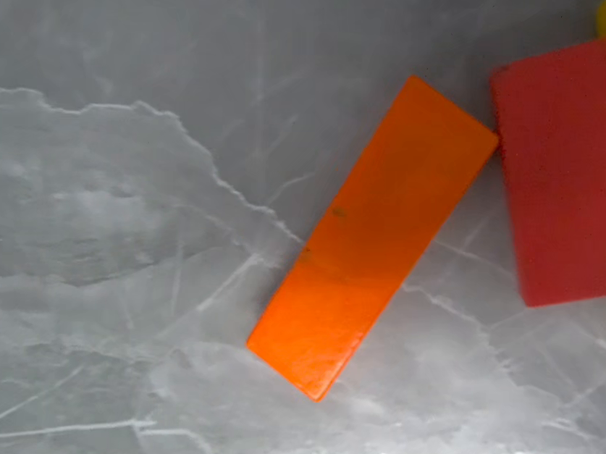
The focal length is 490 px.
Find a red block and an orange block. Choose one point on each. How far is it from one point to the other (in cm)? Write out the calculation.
Red block: at (558, 98), depth: about 12.4 cm
Orange block: at (423, 158), depth: about 13.2 cm
Gap in the image plane: about 3.5 cm
Depth gap = 13.2 - 12.4 = 0.8 cm
Straight-line distance = sqrt(gap in the image plane^2 + depth gap^2) = sqrt(3.5^2 + 0.8^2) = 3.6 cm
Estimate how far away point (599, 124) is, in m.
0.123
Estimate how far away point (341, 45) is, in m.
0.146
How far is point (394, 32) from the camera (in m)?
0.143
